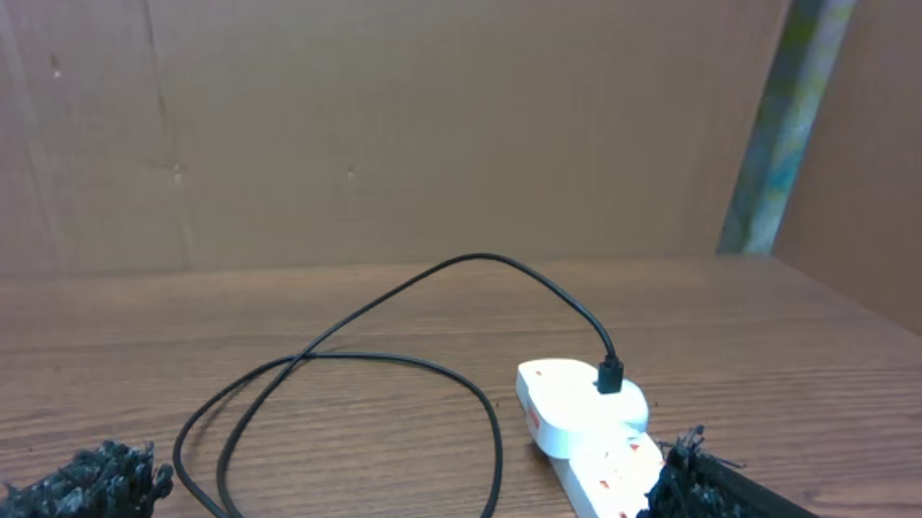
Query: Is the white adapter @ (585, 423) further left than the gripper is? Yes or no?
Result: No
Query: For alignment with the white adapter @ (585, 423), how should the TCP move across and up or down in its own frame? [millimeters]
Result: The gripper should go 103 mm right and 132 mm down.
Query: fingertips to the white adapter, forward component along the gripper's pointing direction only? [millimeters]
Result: Around 173 mm to go.
